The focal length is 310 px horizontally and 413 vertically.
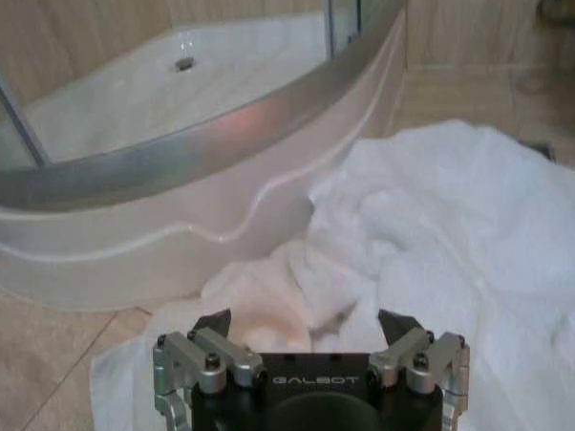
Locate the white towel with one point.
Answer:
(439, 230)

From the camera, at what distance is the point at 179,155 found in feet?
1.166

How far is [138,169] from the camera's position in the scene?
1.164ft

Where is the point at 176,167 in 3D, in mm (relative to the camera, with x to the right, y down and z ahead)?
(-129, -42, 358)

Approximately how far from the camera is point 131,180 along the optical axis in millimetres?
356

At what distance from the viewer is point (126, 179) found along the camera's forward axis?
356mm

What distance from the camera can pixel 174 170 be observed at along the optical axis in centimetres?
35.9

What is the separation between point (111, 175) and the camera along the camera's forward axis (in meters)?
0.354

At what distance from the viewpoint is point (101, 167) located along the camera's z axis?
35.4cm

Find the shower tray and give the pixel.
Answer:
(172,220)

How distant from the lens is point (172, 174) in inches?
14.16
